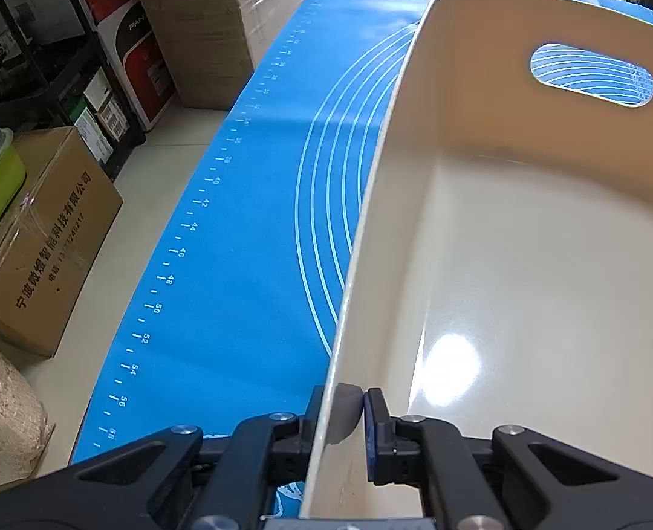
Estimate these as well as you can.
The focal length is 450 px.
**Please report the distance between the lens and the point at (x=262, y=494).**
6.7 cm.

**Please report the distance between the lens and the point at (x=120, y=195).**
91.8 cm.

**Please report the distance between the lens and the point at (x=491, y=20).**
20.5 cm.

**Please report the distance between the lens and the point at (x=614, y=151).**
23.7 cm.

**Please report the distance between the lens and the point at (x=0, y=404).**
56.5 cm.

